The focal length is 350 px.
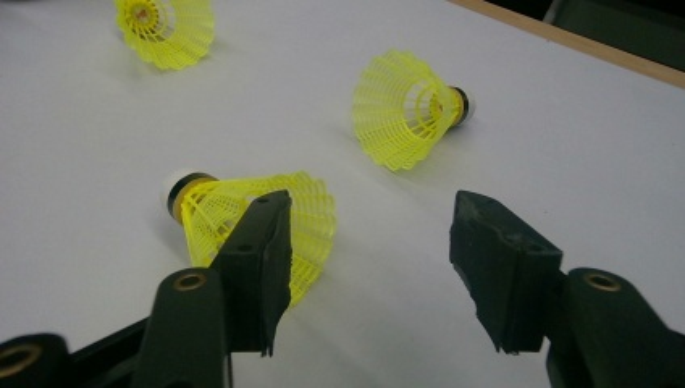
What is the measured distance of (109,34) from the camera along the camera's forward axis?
10.97 inches

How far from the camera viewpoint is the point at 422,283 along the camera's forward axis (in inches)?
6.48

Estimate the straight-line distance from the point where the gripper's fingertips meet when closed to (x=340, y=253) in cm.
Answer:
6.4

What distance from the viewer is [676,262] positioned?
7.29 inches

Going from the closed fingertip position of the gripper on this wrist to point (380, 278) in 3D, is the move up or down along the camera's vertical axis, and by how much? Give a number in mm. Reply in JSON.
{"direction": "down", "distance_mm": 33}

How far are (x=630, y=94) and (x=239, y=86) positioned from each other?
319 millimetres

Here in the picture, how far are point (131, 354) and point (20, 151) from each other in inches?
7.78

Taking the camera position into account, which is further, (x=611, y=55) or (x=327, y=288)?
(x=611, y=55)

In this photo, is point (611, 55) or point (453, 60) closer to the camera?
point (453, 60)

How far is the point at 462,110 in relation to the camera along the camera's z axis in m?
0.220

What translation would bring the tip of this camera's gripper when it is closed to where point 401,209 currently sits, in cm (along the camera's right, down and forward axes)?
(2.4, 0.2, 8.0)

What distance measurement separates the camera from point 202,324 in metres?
0.056

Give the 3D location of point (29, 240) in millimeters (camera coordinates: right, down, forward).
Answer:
(-143, 21, 160)

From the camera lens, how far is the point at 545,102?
10.76 inches

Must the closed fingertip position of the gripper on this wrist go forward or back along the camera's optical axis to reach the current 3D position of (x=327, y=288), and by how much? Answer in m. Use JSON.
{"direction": "forward", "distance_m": 0.047}

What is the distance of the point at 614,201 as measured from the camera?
0.210 meters

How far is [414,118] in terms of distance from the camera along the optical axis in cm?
23.1

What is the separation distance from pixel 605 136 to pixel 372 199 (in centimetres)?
18.7

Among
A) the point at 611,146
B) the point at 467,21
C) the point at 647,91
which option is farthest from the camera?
the point at 467,21

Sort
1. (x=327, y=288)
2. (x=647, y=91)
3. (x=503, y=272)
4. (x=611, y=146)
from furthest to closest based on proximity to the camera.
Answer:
(x=647, y=91) > (x=611, y=146) > (x=327, y=288) > (x=503, y=272)

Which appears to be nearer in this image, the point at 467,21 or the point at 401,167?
the point at 401,167

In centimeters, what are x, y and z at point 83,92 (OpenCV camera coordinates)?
(-17.0, -6.6, 22.9)

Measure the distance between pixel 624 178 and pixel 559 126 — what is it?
5.4 cm

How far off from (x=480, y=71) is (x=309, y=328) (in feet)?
0.831

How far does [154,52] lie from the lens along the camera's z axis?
0.835 feet

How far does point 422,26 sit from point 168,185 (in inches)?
11.23

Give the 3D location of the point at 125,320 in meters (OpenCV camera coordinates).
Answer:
(-0.088, 0.052, 0.142)
